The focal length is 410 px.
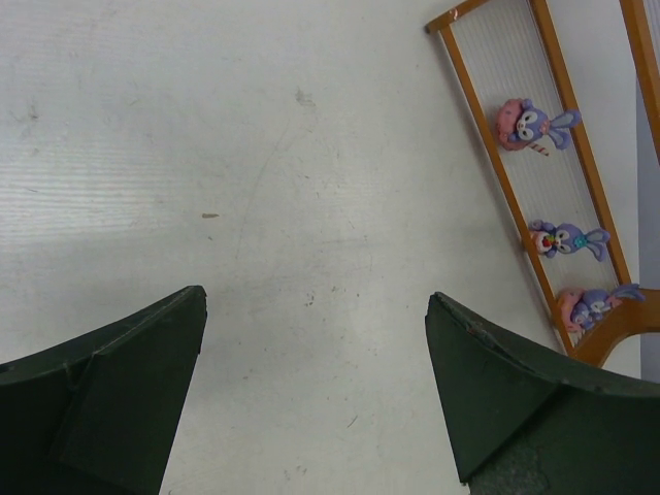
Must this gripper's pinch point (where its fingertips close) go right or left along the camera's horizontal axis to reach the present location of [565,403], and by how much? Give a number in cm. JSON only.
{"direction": "right", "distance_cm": 4.1}

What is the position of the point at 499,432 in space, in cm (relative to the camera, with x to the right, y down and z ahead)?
(3.6, 3.8, 8.4)

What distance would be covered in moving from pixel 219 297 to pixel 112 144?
0.13m

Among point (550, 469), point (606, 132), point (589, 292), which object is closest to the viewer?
point (550, 469)

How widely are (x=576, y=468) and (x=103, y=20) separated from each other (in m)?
0.34

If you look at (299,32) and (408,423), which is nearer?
(299,32)

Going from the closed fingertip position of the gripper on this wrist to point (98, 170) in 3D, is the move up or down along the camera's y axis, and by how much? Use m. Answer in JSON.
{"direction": "up", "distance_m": 0.072}

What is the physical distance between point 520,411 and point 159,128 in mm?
289

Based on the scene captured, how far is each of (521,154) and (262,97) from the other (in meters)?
0.34

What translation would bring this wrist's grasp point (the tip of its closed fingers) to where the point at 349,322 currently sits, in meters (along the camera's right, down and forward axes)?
(0.025, 0.048, 0.228)

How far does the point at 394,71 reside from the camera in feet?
1.29

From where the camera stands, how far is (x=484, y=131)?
0.43m

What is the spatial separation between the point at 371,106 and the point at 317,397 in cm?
27.3

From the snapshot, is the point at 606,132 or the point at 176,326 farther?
the point at 606,132

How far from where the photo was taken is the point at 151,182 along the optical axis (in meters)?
0.29

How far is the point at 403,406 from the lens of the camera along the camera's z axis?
417 millimetres

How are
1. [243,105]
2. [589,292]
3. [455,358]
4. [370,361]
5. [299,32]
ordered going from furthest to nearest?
[589,292]
[370,361]
[299,32]
[243,105]
[455,358]

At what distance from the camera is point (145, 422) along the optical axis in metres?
0.10

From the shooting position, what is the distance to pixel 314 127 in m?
0.35

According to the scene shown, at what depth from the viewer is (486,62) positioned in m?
0.46

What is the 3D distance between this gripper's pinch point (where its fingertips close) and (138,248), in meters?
0.19

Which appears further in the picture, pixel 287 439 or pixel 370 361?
pixel 370 361

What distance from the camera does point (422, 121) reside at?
41.5 cm

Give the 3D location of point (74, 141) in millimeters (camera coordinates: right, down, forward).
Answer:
(-165, -72, 261)

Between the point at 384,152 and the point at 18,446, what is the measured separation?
1.204 ft

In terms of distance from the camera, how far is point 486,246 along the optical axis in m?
0.47

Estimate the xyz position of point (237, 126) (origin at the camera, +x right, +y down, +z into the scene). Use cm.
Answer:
(-7.1, -9.8, 31.7)
